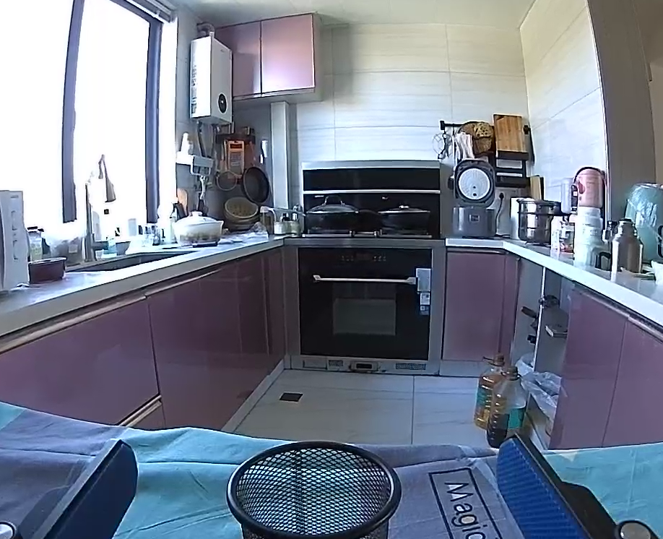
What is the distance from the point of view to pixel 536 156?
2658 mm

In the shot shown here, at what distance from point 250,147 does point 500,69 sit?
6.028 feet

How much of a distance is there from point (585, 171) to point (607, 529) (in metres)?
1.97

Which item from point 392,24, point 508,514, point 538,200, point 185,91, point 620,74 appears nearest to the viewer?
point 508,514

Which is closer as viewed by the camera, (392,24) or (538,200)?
(538,200)

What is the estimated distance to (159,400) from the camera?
4.134ft

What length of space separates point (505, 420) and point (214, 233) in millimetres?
1646

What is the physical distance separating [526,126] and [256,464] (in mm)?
3050

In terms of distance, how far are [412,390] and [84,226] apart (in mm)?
1831

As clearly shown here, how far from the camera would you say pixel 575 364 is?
1254mm

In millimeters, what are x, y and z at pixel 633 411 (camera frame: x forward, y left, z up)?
(813, -701, -302)

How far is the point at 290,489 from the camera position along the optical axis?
23.8 centimetres

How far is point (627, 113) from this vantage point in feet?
5.10

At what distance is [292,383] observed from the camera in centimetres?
245.8

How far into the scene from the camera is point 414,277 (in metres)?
2.47

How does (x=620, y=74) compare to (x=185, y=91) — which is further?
(x=185, y=91)

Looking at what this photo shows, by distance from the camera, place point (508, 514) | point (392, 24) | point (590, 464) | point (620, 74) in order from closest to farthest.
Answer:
point (508, 514) < point (590, 464) < point (620, 74) < point (392, 24)

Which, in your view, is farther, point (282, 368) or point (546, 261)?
point (282, 368)

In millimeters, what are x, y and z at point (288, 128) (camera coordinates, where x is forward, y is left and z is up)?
(2975, 289, 986)

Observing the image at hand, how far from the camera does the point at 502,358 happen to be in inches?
76.16

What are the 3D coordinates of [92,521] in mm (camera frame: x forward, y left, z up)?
(73, 51, -52)

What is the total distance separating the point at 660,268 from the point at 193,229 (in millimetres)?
1973

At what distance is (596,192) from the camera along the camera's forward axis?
161.9 cm
